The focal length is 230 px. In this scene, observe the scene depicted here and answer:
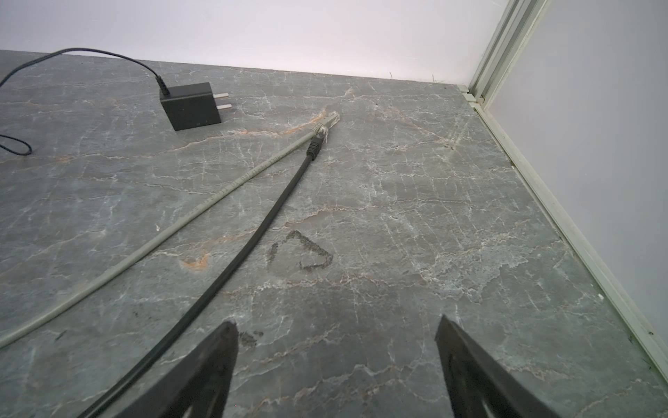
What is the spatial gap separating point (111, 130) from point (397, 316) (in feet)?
1.090

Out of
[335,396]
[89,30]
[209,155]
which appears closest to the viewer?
[335,396]

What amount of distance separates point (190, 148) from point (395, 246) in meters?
0.224

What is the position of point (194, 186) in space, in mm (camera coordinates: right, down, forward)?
(-131, -13, 214)

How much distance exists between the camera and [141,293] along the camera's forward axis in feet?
0.512

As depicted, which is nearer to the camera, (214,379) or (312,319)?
(214,379)

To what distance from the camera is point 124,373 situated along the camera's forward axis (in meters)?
0.131

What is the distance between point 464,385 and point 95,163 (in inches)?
12.68

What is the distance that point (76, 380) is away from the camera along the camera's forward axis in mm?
127

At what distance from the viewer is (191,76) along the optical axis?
335 millimetres

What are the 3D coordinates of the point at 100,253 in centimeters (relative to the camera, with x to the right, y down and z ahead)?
(-17.3, 3.6, 17.0)

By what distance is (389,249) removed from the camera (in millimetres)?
191

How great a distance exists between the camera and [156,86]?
0.311 meters

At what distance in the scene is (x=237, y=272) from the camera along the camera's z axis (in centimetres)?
17.0

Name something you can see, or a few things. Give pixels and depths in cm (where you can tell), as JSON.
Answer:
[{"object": "black cable", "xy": [253, 240]}, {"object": "grey plug", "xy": [327, 123], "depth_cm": 28.9}, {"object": "black plug", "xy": [314, 146], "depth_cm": 24.9}]

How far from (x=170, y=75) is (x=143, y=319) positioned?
12.57 inches

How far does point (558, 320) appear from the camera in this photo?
16.8 cm
